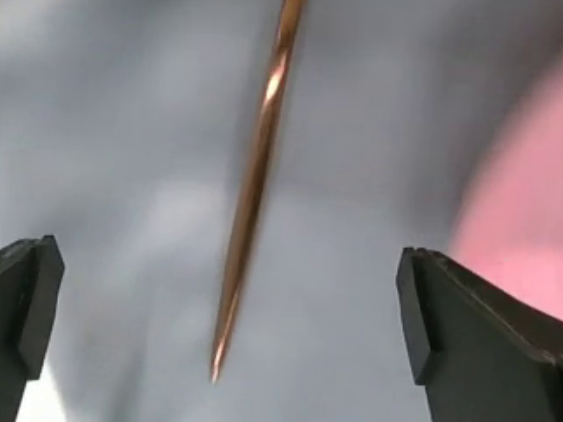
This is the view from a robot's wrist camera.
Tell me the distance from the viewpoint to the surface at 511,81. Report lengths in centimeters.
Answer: 17.2 cm.
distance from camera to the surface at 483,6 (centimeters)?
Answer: 16.2 cm.
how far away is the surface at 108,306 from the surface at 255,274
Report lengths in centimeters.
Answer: 6.0 cm.
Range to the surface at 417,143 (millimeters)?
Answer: 187 mm.
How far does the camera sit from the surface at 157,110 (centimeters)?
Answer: 19.6 cm.
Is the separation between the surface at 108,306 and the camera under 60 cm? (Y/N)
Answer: Y.
